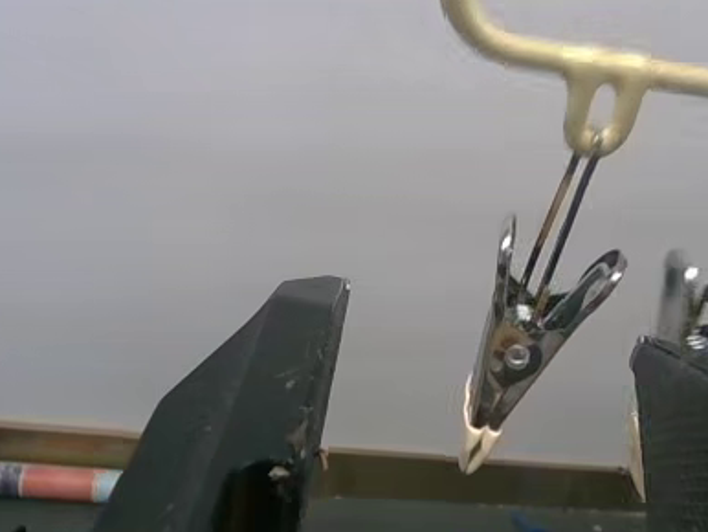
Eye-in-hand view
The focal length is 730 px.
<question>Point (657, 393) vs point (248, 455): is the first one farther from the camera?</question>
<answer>yes</answer>
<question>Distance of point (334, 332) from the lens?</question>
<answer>84 millimeters</answer>
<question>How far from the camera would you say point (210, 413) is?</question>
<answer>71 millimeters</answer>
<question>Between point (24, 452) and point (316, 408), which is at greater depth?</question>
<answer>point (24, 452)</answer>
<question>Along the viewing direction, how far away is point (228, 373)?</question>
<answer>76 millimeters</answer>
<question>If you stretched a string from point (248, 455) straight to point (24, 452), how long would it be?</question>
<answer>1091 millimeters</answer>
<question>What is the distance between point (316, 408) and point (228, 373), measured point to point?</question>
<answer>11 millimeters</answer>
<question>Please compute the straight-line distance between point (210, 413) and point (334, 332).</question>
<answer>18 millimeters</answer>
